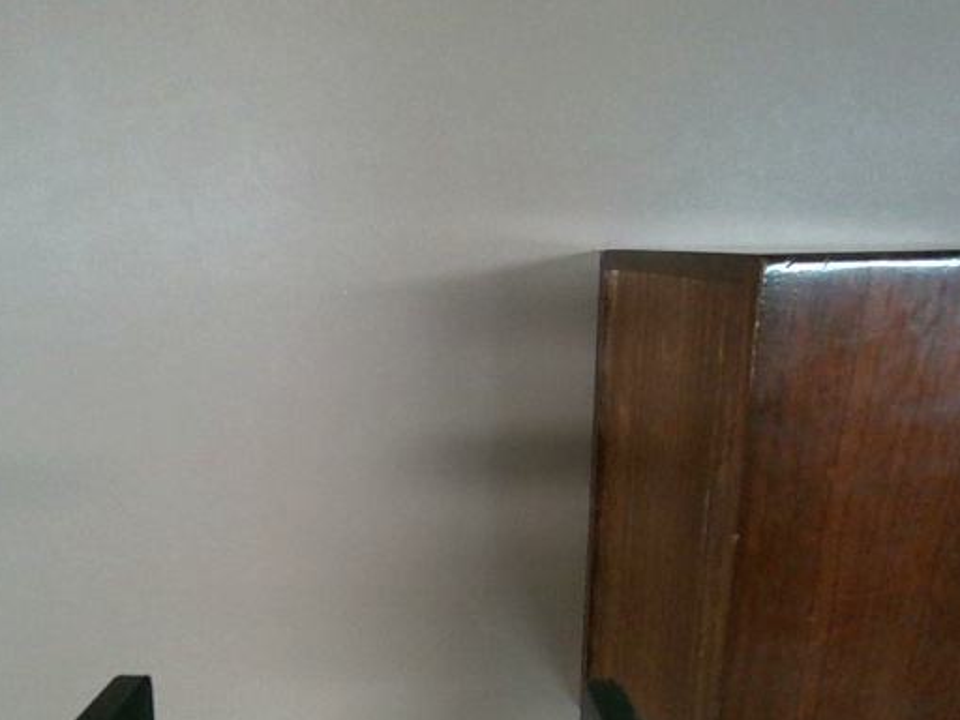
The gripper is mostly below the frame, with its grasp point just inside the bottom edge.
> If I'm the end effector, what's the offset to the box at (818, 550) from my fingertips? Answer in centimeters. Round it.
right by 18; up by 1; forward by 14
